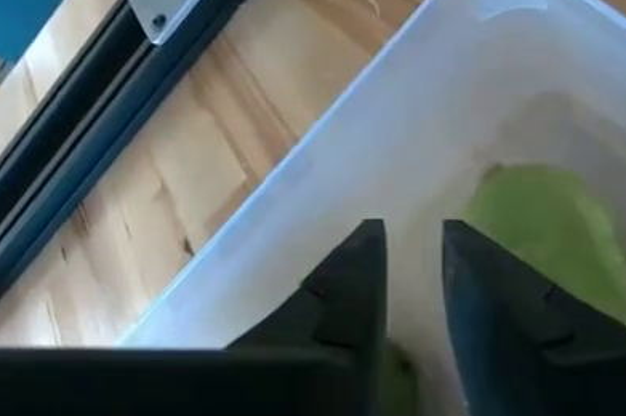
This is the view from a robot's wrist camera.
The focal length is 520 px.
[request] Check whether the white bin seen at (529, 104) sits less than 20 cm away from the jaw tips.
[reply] yep
